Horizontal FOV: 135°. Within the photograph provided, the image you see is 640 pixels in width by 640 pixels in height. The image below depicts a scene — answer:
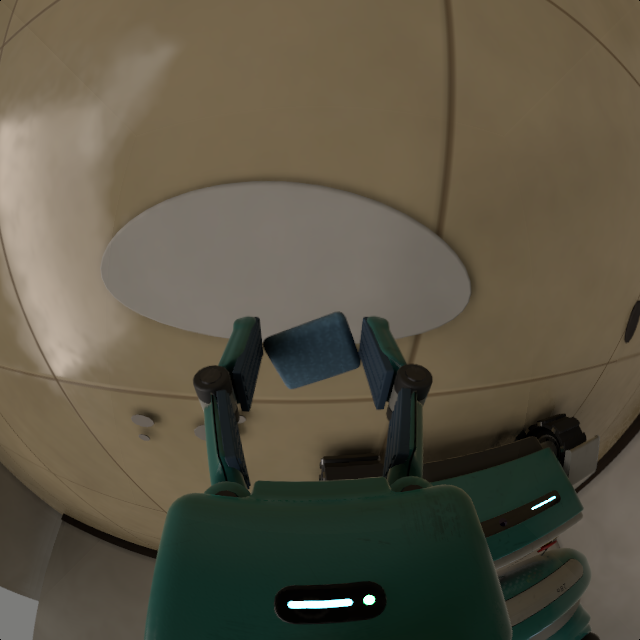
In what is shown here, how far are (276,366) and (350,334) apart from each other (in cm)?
4.4

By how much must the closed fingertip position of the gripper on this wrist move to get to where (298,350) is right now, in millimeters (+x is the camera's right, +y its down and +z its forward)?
(-7, 1, 5)

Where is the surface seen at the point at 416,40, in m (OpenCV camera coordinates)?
(0.074, -0.213, 0.119)

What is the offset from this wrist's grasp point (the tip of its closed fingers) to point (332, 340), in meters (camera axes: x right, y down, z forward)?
(0.010, -0.004, 0.003)

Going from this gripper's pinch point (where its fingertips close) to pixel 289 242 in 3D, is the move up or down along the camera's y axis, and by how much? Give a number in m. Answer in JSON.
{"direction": "up", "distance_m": 0.072}

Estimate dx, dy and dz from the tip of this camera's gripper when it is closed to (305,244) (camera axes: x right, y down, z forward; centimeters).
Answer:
(-0.7, -7.1, 6.2)

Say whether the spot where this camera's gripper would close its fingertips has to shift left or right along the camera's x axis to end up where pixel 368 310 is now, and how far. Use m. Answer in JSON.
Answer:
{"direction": "right", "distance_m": 0.045}

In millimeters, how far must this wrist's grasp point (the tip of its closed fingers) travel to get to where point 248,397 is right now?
41

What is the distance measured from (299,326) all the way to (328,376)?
0.04 meters

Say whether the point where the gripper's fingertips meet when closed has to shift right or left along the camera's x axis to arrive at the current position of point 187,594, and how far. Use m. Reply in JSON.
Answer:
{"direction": "left", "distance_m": 0.019}

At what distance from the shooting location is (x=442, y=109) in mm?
151

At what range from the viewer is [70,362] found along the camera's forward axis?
0.26 metres

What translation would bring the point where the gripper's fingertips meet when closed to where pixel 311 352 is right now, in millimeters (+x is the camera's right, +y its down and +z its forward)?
(0, 2, 6)

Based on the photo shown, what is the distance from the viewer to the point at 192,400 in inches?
11.37

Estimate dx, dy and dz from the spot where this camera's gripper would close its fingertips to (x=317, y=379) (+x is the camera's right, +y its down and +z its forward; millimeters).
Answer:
(3, 19, 16)

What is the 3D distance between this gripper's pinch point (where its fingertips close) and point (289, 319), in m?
0.10

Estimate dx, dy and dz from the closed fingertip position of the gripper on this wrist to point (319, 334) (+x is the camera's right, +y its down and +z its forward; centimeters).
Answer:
(0.4, -0.8, 0.1)

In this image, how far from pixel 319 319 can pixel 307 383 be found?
0.04 m

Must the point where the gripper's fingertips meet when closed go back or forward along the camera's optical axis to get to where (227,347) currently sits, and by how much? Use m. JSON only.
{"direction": "back", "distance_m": 0.020}

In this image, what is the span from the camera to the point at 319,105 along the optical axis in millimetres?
151
